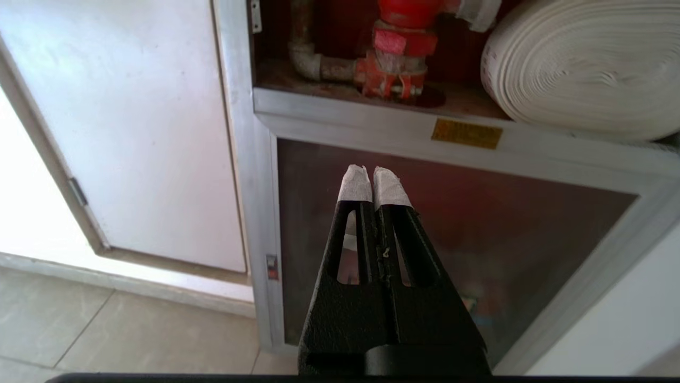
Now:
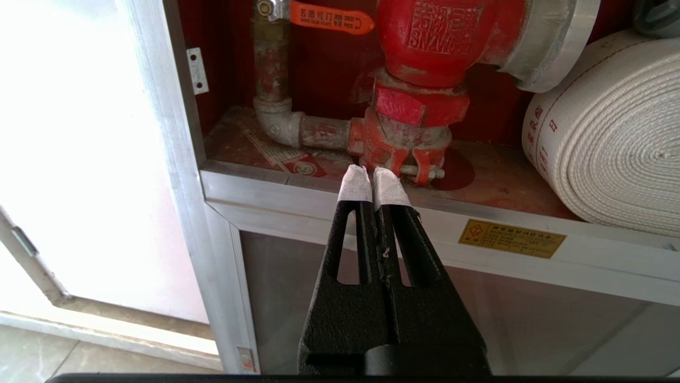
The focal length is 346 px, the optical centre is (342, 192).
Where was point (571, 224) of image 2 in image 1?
[507, 122]
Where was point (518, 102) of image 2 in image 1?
[475, 48]
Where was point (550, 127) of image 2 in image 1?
[492, 57]
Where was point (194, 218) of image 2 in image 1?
[244, 129]
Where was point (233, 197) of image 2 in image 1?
[274, 108]
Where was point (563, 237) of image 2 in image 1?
[501, 130]
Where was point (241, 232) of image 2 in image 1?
[278, 139]
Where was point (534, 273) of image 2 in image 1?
[485, 164]
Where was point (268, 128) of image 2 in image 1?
[297, 63]
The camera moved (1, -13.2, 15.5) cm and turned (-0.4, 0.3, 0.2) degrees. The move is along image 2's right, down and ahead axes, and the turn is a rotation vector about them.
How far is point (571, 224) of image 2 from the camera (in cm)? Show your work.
Match in image 1: (507, 122)
Lens distortion: small
Without the rotation = (507, 122) rotated by (0.4, -0.3, -0.2) degrees = (505, 119)
Shift in y = 119 - 224 = -105 px
Pixels from centre = 119 - 192 = -73 px
Depth = (focal length · move down - pixels from centre · move ahead) / shift = (346 · (-13.2) - (-73) · 15.5) / (-105) = (-4567.2 - (-1131.5)) / (-105) = -3435.7 / (-105) = 32.7 cm
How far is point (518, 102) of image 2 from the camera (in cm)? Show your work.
Match in image 1: (475, 48)
Lens distortion: small
Without the rotation = (475, 48) rotated by (0.4, -0.3, -0.2) degrees = (473, 45)
Shift in y = 45 - 102 = -57 px
Pixels from centre = 45 - 192 = -147 px
Depth = (focal length · move down - pixels from centre · move ahead) / shift = (346 · (-13.2) - (-147) · 15.5) / (-57) = (-4567.2 - (-2278.5)) / (-57) = -2288.7 / (-57) = 40.2 cm
